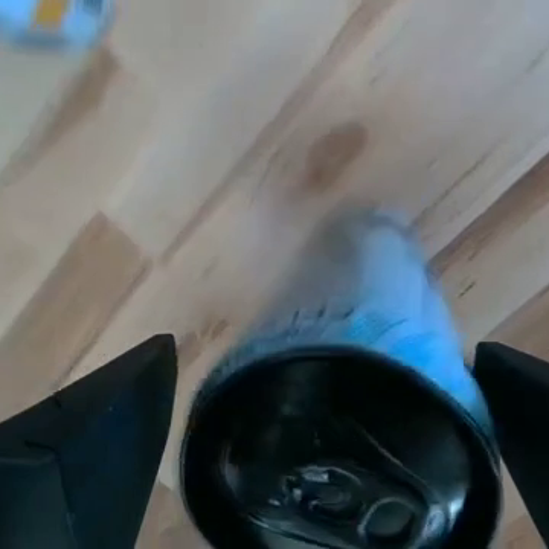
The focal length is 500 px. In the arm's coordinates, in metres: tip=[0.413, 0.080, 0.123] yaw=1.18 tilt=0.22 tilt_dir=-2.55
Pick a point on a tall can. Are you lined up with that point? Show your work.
Tall can: at (339, 455)
Where the gripper would land: (338, 357)
Error right in the picture ≈ 0.002 m
Error up in the picture ≈ -0.011 m
Picture right, in the arm's axes = (cos(yaw), sin(yaw)) = (cos(1.18), sin(1.18)) = (0.381, 0.925)
Picture up, in the arm's axes = (-sin(yaw), cos(yaw)) = (-0.925, 0.381)
Move = error right × picture right + error up × picture up = 0.002 × (0.381, 0.925) + (-0.011) × (-0.925, 0.381) = (0.011, -0.002) m
Goal = tip + move = (0.413, 0.080) + (0.011, -0.002) = (0.424, 0.078) m
Distance to move = √(0.011² + (-0.002)²) = 0.011 m
Lined up (within 0.02 m)? 0.011 < 0.02, so yes
